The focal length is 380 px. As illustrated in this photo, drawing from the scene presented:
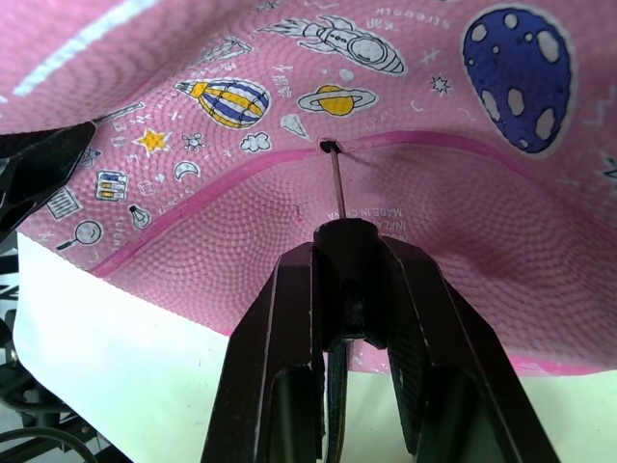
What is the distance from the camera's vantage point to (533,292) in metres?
0.091

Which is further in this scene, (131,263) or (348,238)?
(131,263)

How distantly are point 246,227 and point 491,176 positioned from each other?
0.256ft

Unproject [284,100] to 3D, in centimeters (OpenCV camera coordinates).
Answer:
(-0.7, -3.9, 11.6)

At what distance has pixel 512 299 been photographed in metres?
0.096

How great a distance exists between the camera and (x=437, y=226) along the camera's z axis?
11.0cm

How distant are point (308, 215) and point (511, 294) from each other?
2.65 inches

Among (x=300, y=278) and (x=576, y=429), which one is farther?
(x=576, y=429)

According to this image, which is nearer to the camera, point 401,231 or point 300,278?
point 300,278

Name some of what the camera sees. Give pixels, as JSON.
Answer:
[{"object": "thin needle", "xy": [337, 182]}]

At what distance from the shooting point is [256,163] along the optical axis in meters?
0.132

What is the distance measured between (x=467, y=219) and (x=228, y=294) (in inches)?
3.11

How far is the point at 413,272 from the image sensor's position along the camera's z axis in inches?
2.93

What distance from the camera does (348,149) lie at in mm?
125

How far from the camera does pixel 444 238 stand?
0.354ft

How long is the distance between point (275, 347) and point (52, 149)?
0.080 metres

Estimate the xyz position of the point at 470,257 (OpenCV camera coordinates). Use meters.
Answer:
(0.044, 0.008, 0.102)

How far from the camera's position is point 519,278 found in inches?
3.65
